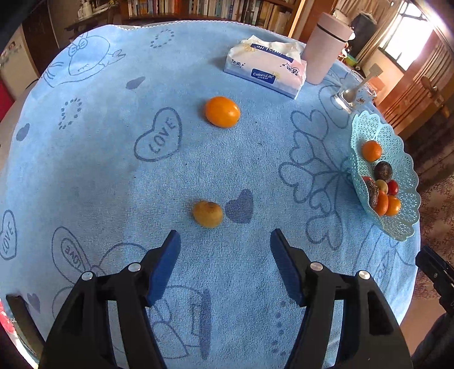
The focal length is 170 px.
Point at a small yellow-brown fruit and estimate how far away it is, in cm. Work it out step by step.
Pixel: (207, 214)
Opposite edges: (191, 210), (222, 218)
Apparent size = sqrt((222 - 191)^2 + (218 - 210)^2) = 32 px
Real size: about 3.0 cm
Distance from the camera = focal length * real size / apparent size = 170 * 3.0 / 32 = 15.9 cm
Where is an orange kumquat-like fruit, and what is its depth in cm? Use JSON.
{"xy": [223, 111], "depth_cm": 18.8}
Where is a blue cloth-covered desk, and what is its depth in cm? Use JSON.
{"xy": [113, 176], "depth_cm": 17.1}
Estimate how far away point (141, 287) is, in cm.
6.5
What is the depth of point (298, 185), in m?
0.20
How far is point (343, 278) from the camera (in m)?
0.07
